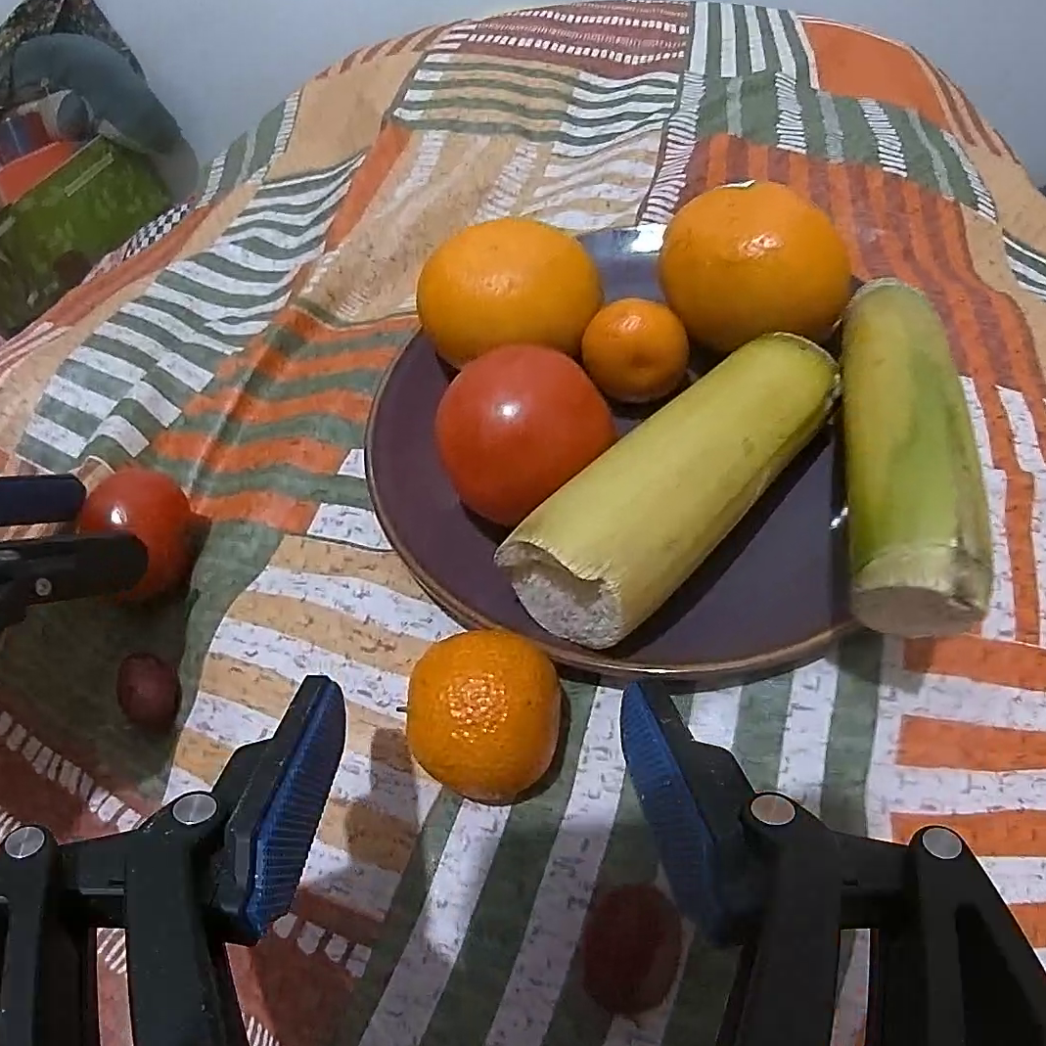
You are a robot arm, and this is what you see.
the depth move for the small mandarin located at 636,348 to reach the loose mandarin located at 484,715, relative to the camera, is closer
the location of the tomato located at 523,432 relative to the small mandarin located at 636,348, in camera left/right, up/down, forward/back: 37 millimeters left, 32 millimeters down and 25 millimeters back
If the loose mandarin located at 484,715 were picked up and set down at the dark plate located at 722,642, it would have traveled across the image to the right.
The vertical direction in the picture that takes the tomato located at 523,432 to the dark plate located at 722,642 is down.
The tomato located at 523,432 is the target; the vertical direction the loose mandarin located at 484,715 needs to travel in the image is up.
